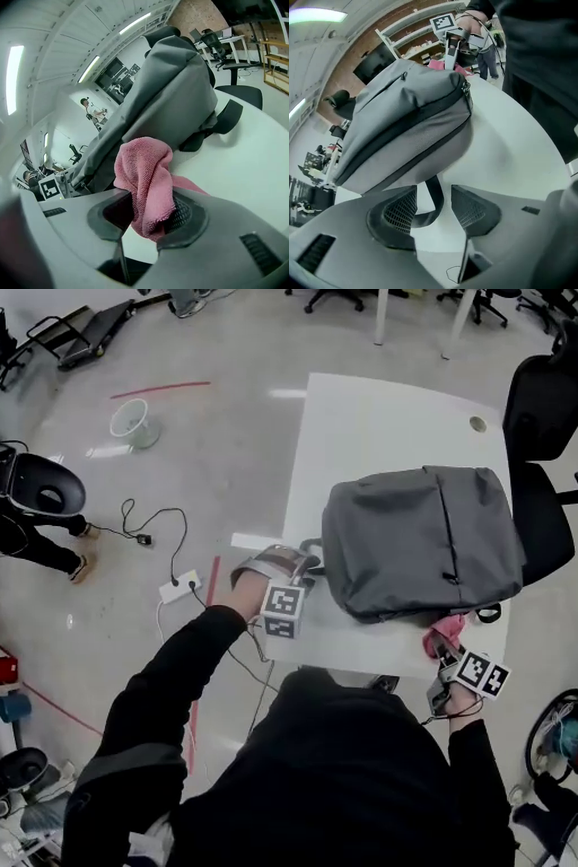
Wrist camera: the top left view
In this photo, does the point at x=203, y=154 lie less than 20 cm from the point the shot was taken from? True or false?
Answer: true
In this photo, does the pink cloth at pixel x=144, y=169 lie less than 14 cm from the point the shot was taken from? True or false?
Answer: true
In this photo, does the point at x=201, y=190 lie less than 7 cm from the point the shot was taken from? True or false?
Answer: false
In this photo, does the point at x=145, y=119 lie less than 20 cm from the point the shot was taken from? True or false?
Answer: true
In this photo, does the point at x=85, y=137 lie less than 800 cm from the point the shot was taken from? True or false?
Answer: true
